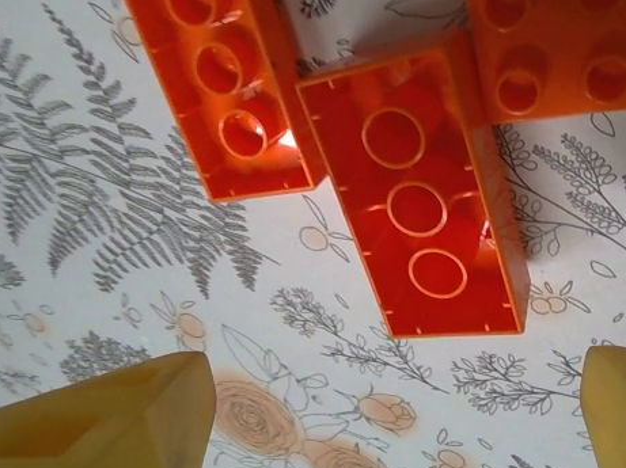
lateral correction for the orange lego brick seen at (204, 6): left
Wrist-cam up/down from the gripper axis toward the orange lego brick seen at (204, 6): up
the orange lego brick seen at (204, 6) approach-axis distance ahead of gripper: 2.1 in
